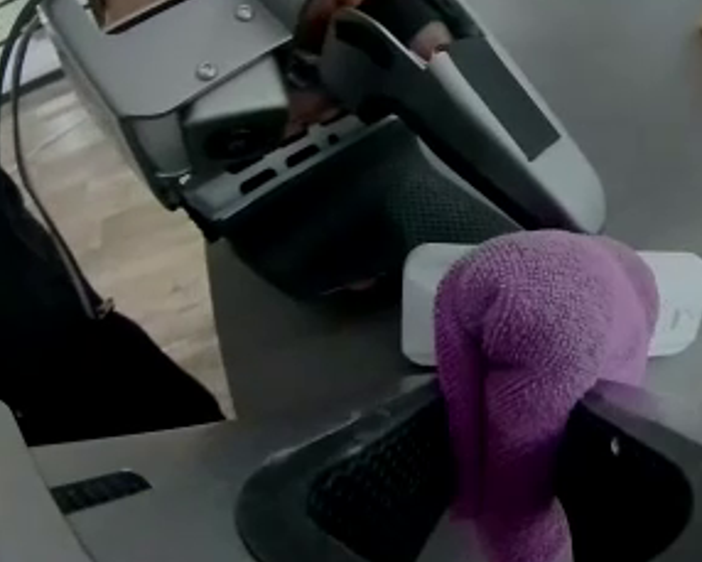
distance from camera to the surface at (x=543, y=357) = 7.7cm
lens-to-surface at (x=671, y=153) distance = 18.2cm
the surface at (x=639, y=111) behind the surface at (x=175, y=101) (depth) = 11.6cm
